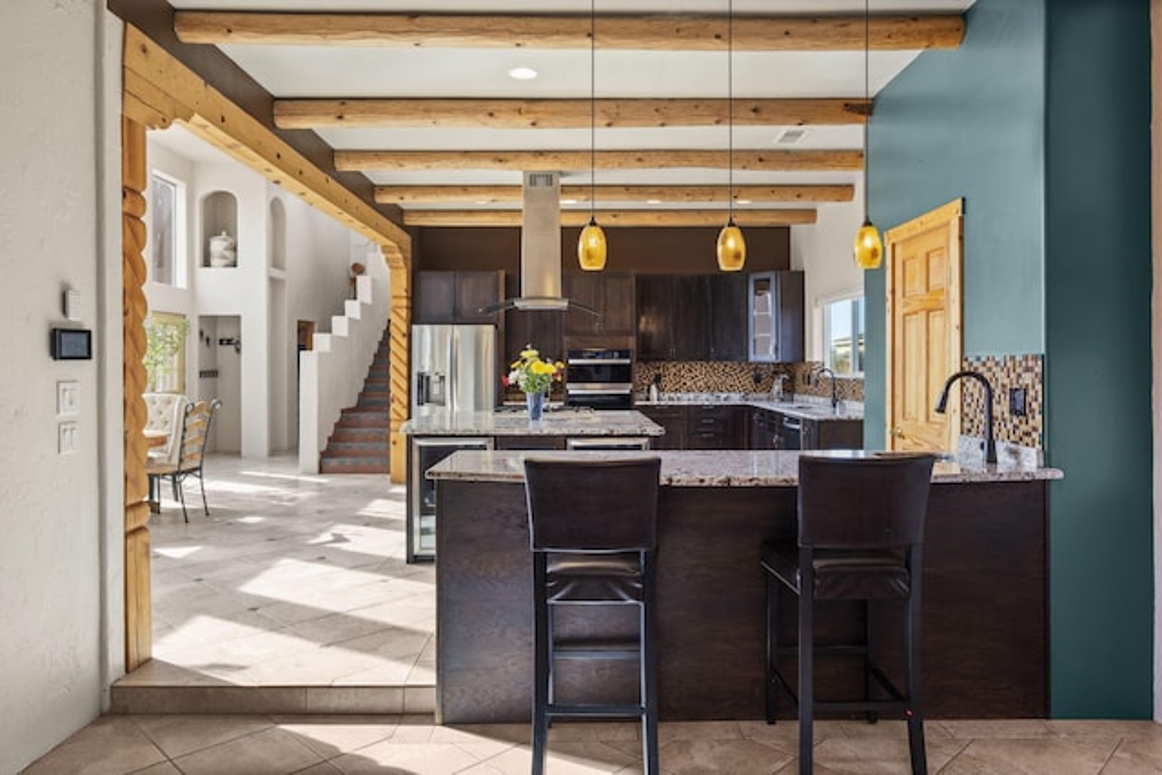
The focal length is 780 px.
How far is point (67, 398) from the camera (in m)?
2.84
